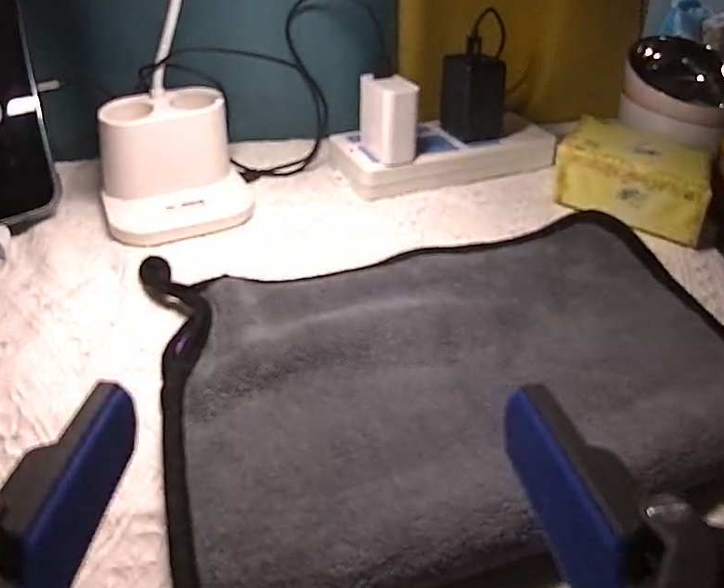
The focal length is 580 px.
Is it the case that the lit desk lamp at pixel column 174, row 178 is closer to the camera than the dark grey towel at pixel column 412, row 388? Reply YES or NO. Answer: NO
How far into the scene is the spot at pixel column 667, row 388, counting from the camera, in inches? Answer: 9.8
Is the spot at pixel column 70, row 7 less than 6.7 inches away from where the picture was taken? Reply YES or NO. Answer: NO
How far does the camera sit from the spot at pixel column 220, row 114, in inches? Answer: 15.1
